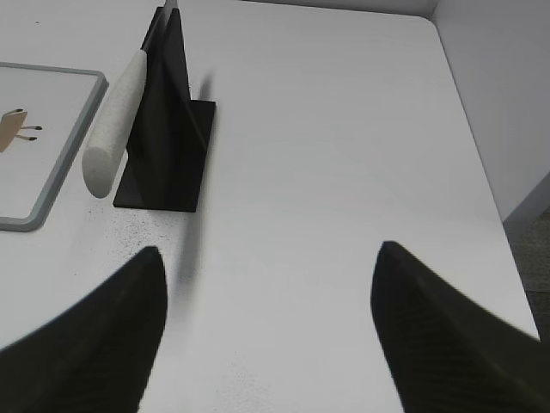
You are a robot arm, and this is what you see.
How far away along the pointing direction is the knife handle from the gripper fingertips? Answer in cm. Roughly is fine.
Answer:
15
What is the depth gap between the gripper fingertips and the black holder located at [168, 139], along the approach direction only? Answer in cm. Roughly is fine.
Answer:
29
How far to the side of the end effector does the black holder lie? Answer in cm. Roughly is fine. Positive means left.
Answer:
9
How far is the knife handle displaced sideways from the gripper fingers? Answer in cm. Roughly is fine. Use signs: + is left.
Answer:
10
